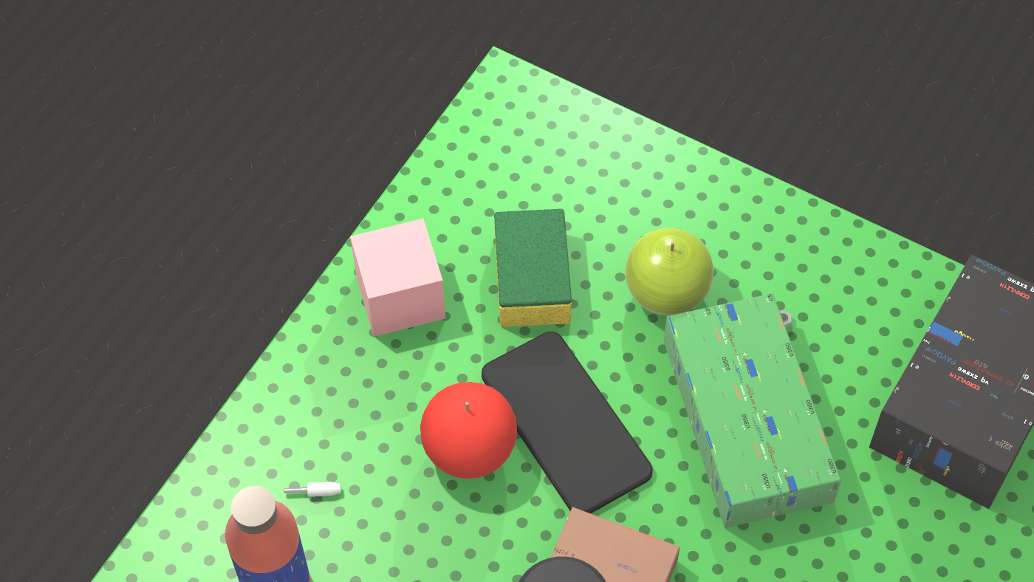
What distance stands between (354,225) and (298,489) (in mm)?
961

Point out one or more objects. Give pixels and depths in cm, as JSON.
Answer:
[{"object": "box", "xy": [750, 411], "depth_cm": 143.6}]

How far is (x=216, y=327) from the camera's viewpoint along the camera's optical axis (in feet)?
7.543

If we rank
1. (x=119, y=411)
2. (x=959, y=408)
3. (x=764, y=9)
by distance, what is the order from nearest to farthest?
1. (x=959, y=408)
2. (x=119, y=411)
3. (x=764, y=9)

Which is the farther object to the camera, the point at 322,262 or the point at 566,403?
the point at 322,262

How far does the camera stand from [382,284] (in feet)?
4.835

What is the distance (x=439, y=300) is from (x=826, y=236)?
326 millimetres

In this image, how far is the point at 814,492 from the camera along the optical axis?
55.64 inches

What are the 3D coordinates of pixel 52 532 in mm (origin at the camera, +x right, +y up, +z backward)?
(-528, -275, -2162)

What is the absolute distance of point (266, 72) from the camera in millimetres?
2497

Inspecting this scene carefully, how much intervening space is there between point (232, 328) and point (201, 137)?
0.290 meters

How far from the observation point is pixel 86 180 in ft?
7.909

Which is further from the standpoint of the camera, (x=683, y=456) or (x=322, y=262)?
(x=322, y=262)

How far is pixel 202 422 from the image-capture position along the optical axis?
2.234 m

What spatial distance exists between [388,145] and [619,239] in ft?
3.013

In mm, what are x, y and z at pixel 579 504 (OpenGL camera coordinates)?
(47, -160, -1433)

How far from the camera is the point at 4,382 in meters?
2.263

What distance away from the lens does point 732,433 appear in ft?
4.678
